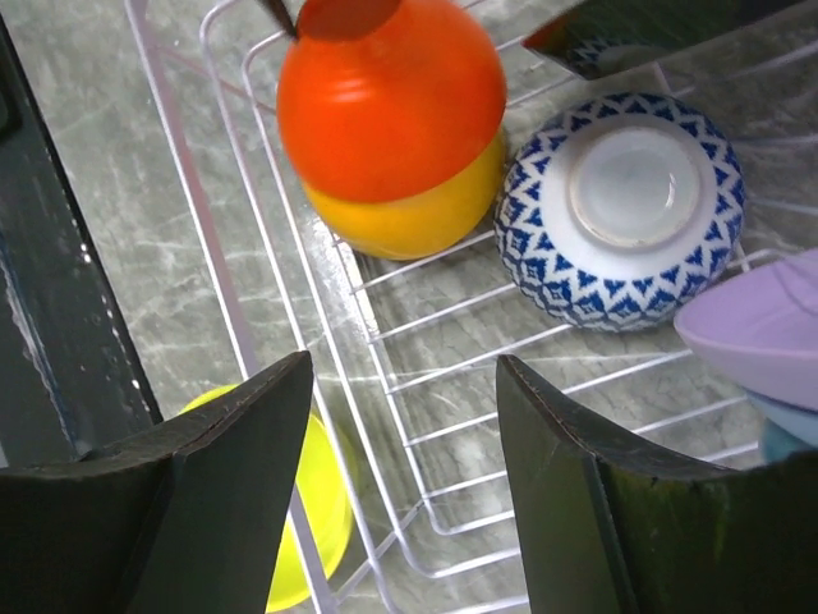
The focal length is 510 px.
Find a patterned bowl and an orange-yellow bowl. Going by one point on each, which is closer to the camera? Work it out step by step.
Patterned bowl: pixel (620, 216), depth ~ 20.0 cm
Orange-yellow bowl: pixel (416, 227), depth ~ 24.0 cm
Depths: 20.0 < 24.0
Closer to the camera: patterned bowl
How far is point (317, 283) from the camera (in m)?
0.309
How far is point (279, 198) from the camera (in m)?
0.318
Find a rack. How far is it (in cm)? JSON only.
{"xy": [418, 374], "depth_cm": 29.2}
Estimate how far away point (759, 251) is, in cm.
25.7
